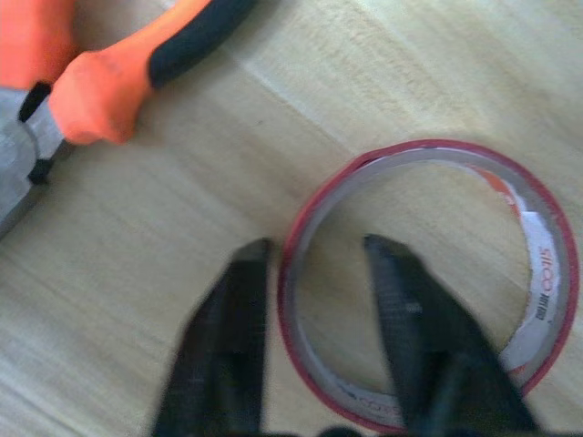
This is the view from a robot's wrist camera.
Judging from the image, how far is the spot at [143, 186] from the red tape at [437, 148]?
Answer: The distance is about 9 cm.
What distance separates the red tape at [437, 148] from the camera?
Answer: It's roughly 11 cm from the lens.
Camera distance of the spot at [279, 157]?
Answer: Maybe 11 cm.
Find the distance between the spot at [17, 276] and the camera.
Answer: Estimated at 11 cm.
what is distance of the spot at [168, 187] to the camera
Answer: Maybe 11 cm.
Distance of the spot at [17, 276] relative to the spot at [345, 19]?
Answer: My estimate is 13 cm.
